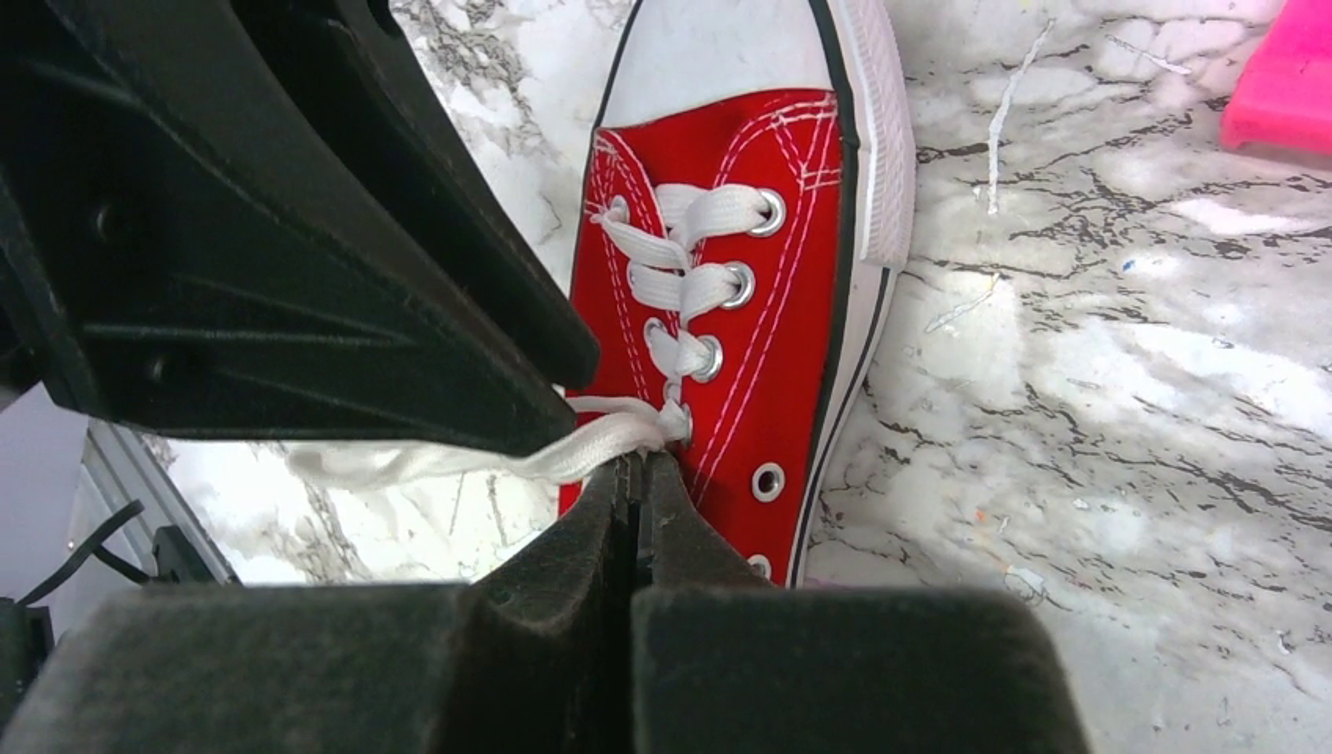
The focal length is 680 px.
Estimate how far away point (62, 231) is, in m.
0.094
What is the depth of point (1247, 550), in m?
0.126
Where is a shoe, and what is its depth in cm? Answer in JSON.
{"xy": [751, 184], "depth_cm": 13.9}
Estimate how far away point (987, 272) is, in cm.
15.5
